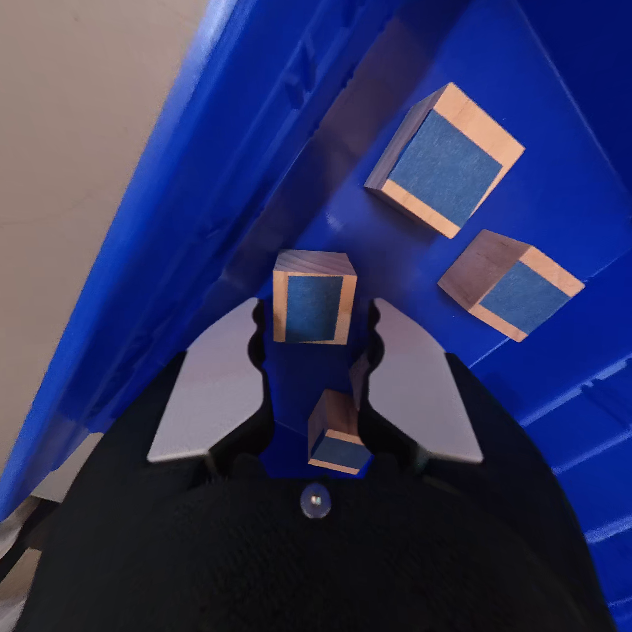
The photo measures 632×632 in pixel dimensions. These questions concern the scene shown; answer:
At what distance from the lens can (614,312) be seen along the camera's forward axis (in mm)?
150

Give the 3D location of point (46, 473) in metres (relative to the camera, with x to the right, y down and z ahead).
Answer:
(-0.115, 0.067, 0.113)

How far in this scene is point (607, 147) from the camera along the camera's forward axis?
0.435 ft

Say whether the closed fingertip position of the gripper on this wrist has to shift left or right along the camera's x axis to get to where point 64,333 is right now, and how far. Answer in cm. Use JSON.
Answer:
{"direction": "left", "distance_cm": 5.9}

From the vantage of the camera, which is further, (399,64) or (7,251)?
(7,251)

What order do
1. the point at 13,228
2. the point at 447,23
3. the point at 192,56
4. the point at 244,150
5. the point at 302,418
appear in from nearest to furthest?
the point at 192,56, the point at 244,150, the point at 447,23, the point at 13,228, the point at 302,418

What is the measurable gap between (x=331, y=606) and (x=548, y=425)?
169mm

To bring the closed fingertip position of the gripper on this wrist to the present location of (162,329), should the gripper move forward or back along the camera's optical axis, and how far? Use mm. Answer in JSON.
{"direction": "back", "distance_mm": 25}

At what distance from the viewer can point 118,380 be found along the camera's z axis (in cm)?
11.1

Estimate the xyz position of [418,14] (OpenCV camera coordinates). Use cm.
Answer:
(4.2, -12.4, 10.9)

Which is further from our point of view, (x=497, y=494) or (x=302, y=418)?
(x=302, y=418)

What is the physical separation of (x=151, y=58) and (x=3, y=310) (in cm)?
17.8

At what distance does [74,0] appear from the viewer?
10.6 centimetres

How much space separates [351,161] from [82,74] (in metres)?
0.125

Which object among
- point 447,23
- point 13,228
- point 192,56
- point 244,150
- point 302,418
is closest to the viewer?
point 192,56

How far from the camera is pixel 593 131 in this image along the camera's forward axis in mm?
130

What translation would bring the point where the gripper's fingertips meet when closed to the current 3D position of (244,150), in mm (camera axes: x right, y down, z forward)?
(-19, -35, -77)

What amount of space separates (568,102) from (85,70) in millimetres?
221

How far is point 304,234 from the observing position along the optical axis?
151 millimetres

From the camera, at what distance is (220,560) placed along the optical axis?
0.043 metres

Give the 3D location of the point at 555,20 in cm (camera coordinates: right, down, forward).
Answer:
(9.5, -11.7, 10.5)

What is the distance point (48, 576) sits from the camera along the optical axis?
0.044 meters

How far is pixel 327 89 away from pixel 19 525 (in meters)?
0.625

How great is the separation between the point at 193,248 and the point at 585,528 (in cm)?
20.3

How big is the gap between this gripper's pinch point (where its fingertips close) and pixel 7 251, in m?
0.180

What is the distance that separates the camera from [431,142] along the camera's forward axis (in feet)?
0.320

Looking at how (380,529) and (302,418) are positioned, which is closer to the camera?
(380,529)
